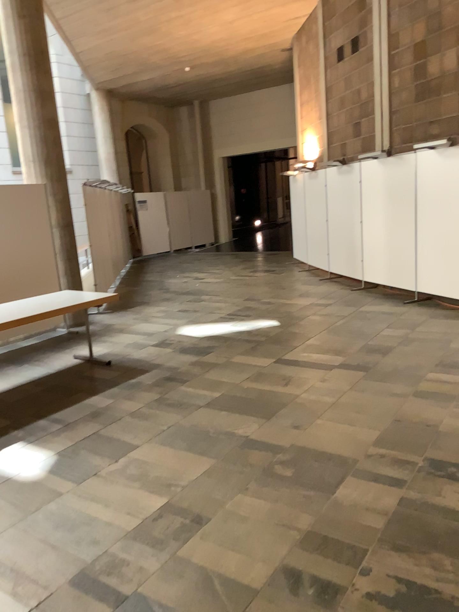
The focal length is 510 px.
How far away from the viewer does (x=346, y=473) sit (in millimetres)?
2852

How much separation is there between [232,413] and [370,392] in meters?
1.10

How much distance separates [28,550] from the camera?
2.42 metres

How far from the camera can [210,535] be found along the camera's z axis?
2.41m

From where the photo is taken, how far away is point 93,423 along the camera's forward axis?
3.79 metres

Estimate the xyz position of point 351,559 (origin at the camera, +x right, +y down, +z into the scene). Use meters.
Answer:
(0.53, 1.11, 2.17)

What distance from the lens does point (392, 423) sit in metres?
3.40

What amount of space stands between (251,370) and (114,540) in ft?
7.90

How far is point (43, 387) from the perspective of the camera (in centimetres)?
459

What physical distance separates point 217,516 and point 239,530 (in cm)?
16

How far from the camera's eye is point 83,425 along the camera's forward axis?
3760mm

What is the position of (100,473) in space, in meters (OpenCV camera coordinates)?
(-0.77, 1.05, 3.07)

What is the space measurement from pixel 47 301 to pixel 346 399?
2.85 metres

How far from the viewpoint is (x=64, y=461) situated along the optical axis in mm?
3248

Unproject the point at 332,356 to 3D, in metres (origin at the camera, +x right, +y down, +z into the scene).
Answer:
(0.99, 0.54, 4.85)

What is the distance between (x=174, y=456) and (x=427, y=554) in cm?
158

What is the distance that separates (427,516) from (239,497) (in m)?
0.94

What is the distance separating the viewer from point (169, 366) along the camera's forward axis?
16.3ft
